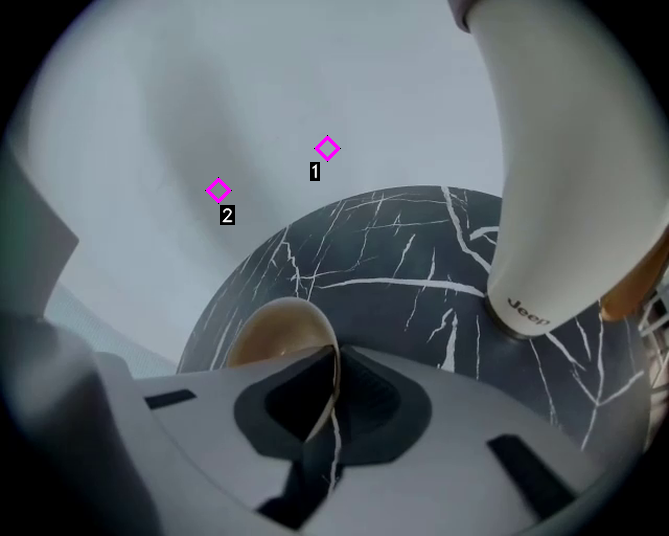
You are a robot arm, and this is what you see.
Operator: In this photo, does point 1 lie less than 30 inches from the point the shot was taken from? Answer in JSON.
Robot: {"value": true}
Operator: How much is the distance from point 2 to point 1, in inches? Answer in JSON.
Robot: {"value_in": 11.7}
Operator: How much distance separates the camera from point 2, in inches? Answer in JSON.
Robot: {"value_in": 13.2}
